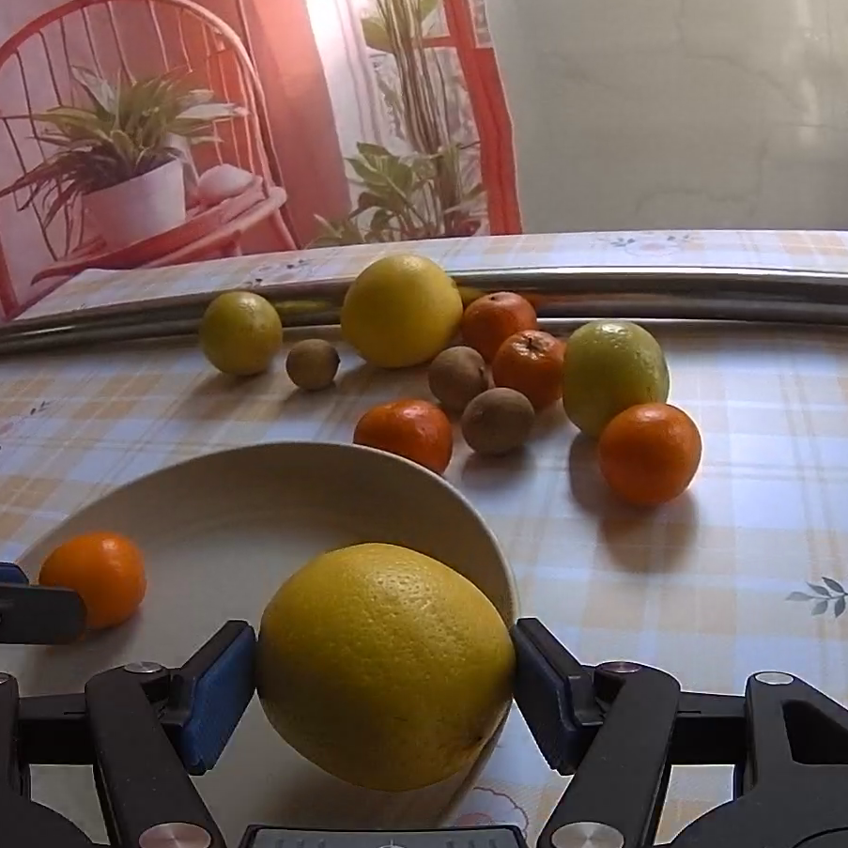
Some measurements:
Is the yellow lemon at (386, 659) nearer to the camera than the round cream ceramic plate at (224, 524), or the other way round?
The yellow lemon
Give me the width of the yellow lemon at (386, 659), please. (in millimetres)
Roughly 48mm
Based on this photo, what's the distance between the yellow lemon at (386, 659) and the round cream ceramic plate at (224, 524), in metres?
Roughly 0.171m
